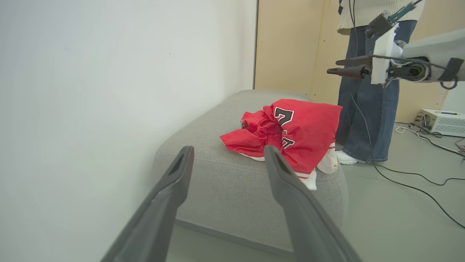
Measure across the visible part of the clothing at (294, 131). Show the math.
Physical size ≈ 23.0 cm
Endpoints: (245, 112), (330, 146)
Apparent size = sqrt((330 - 245)^2 + (146 - 112)^2) = 92 px
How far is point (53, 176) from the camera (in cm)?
35.4
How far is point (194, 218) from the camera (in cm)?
50.0
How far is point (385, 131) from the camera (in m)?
0.779
